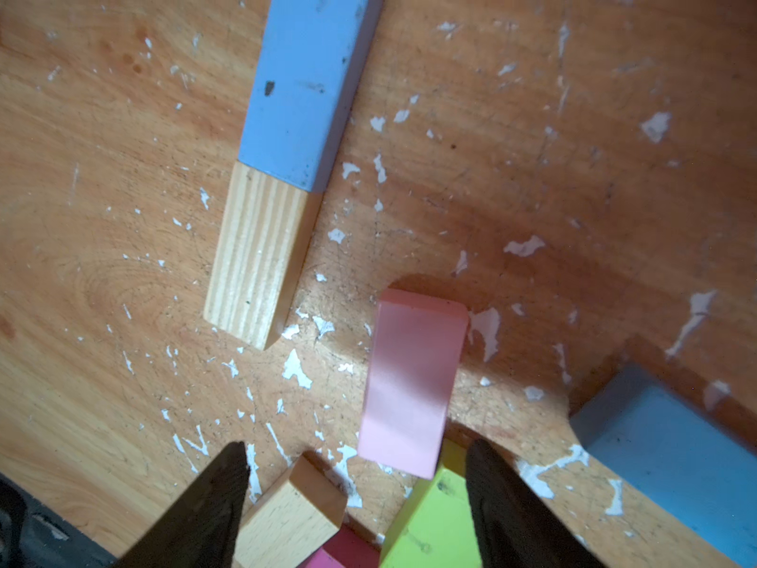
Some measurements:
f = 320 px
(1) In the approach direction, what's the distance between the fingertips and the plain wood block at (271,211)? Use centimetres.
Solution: 4.5 centimetres.
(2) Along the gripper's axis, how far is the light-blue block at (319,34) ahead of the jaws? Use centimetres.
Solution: 5.1 centimetres.
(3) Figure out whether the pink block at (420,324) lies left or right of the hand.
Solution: Right.
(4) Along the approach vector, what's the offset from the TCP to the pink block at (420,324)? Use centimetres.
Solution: 2.5 centimetres.
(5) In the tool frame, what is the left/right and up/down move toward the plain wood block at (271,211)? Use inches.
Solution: Left 1.2 inches, up 2.3 inches.
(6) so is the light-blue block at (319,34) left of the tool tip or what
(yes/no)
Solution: Yes.
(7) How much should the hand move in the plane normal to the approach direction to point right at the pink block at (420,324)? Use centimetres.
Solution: Right 1.9 centimetres, up 2.8 centimetres.
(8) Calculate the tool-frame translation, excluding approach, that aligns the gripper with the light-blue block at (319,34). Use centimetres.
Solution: Left 1.3 centimetres, up 10.6 centimetres.
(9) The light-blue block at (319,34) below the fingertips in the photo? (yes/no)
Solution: No.
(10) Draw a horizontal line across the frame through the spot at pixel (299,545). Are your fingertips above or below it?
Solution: Above.
